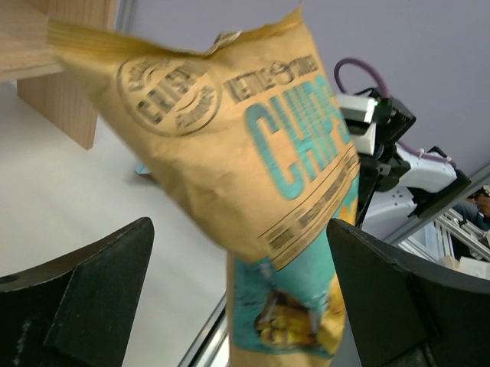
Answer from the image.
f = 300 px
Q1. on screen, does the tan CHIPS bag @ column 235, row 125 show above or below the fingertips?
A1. above

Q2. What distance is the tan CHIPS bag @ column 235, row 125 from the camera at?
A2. 14.8 cm

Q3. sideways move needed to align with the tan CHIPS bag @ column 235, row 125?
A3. 0.4 cm left

